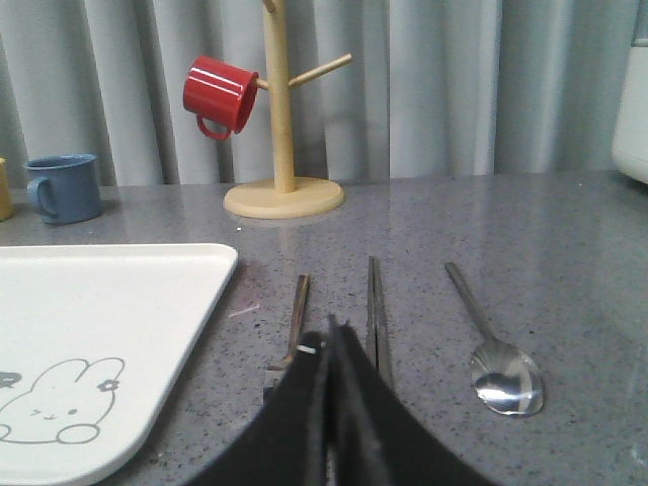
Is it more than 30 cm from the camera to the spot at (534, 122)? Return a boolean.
True

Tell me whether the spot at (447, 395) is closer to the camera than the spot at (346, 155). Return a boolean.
True

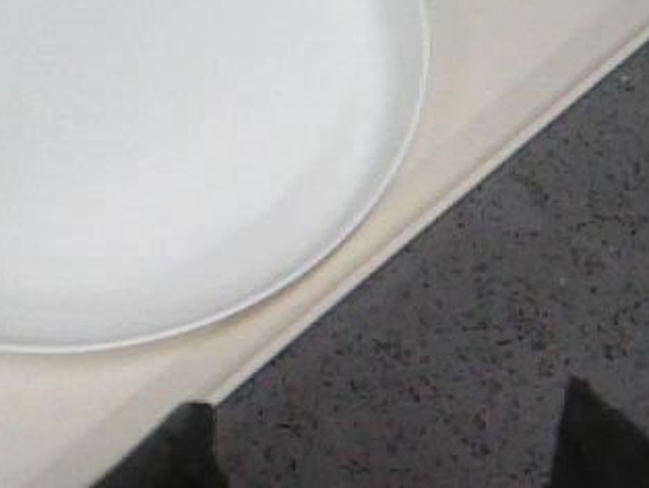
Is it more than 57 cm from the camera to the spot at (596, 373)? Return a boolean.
False

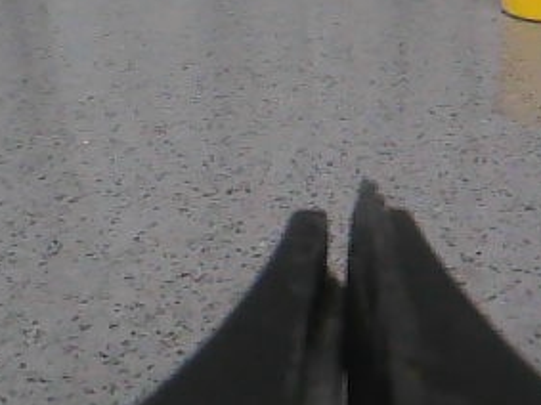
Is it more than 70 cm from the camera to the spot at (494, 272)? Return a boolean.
False

